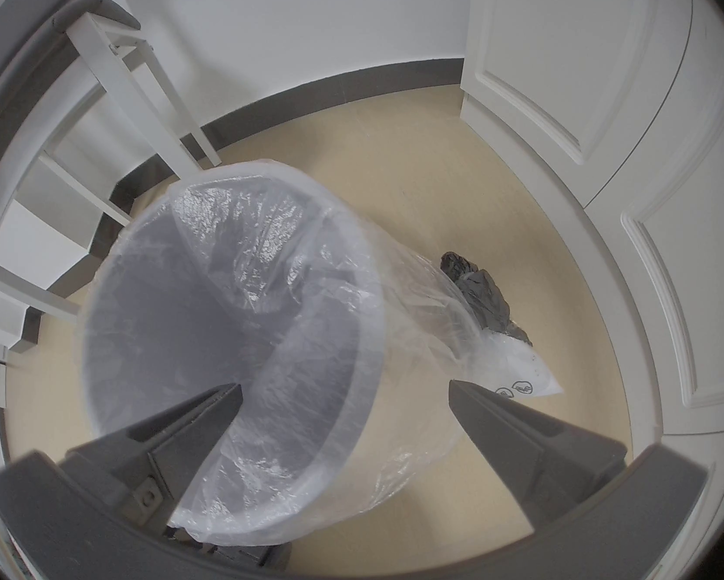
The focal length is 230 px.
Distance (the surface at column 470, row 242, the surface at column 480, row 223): 48 millimeters.
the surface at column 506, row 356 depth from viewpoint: 238 millimeters.
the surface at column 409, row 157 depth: 445 millimeters.
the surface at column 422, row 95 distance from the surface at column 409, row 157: 328 millimeters.
